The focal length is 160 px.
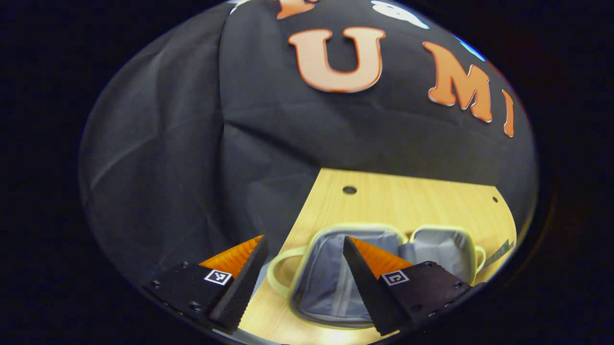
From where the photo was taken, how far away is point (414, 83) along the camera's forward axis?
324 millimetres

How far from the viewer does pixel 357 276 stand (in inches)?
3.55

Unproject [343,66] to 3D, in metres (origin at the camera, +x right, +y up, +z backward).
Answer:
(0.119, 0.398, -0.362)

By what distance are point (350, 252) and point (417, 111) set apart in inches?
22.06

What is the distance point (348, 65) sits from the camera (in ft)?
1.166

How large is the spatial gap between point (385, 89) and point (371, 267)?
543 millimetres

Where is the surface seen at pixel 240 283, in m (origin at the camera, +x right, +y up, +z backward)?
(-0.041, -0.076, -0.066)

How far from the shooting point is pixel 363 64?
339 mm

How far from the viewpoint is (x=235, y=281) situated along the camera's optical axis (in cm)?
6.6

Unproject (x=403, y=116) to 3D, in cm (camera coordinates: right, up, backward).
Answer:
(34.7, 24.1, -43.0)

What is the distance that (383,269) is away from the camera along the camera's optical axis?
0.080 meters

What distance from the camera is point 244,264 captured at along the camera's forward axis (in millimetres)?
89

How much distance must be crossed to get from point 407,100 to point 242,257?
0.611 metres

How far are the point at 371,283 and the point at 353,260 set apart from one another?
4.2 centimetres

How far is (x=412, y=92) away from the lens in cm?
35.2

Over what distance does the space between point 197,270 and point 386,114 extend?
0.613 m

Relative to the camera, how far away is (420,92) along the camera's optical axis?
339mm

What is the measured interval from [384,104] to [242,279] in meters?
0.588
